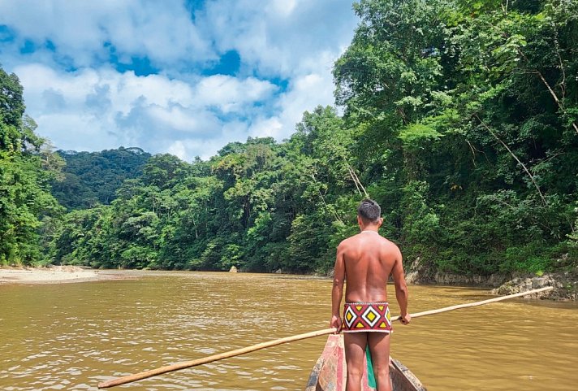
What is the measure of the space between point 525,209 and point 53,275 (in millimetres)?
23947

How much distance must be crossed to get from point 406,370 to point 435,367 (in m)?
1.71

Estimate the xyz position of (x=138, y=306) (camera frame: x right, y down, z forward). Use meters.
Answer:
(-4.11, 3.03, 10.84)

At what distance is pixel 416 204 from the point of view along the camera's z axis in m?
20.6

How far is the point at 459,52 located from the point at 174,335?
21819mm

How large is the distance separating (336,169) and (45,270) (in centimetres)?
2307

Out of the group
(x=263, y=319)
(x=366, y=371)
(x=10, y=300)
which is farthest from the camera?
(x=10, y=300)

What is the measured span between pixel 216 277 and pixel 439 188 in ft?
57.1

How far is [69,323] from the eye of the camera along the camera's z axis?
7.88 meters

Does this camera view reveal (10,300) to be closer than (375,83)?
Yes

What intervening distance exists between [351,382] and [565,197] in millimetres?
12541

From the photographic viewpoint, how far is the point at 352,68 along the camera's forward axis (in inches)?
926

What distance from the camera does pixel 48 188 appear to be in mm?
35188

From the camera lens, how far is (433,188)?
71.6ft

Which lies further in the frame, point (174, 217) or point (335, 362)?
point (174, 217)

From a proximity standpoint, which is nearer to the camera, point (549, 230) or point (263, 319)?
point (263, 319)

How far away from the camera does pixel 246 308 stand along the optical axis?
10.7m

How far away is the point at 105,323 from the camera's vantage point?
7965 millimetres

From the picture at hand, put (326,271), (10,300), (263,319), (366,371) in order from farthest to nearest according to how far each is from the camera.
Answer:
1. (326,271)
2. (10,300)
3. (263,319)
4. (366,371)

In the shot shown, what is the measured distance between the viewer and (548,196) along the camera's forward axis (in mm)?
12688

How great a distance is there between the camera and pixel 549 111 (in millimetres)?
14312

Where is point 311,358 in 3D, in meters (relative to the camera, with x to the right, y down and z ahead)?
(0.30, 2.17, 5.32)

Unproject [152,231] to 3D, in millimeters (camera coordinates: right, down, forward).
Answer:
(-19536, 5101, 56781)
